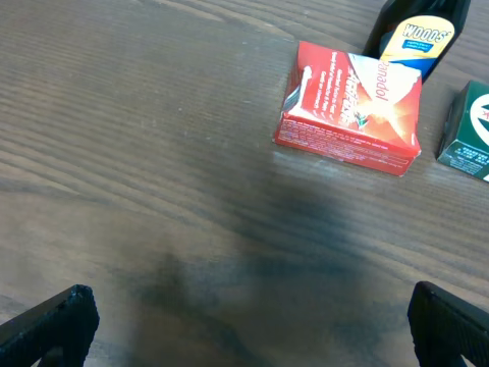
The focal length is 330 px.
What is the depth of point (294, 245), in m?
0.191
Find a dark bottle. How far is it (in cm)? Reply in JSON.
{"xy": [420, 24], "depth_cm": 20.1}
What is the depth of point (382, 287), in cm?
18.3
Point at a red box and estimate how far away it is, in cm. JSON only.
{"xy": [349, 111], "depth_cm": 20.0}
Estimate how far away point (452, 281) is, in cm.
18.7
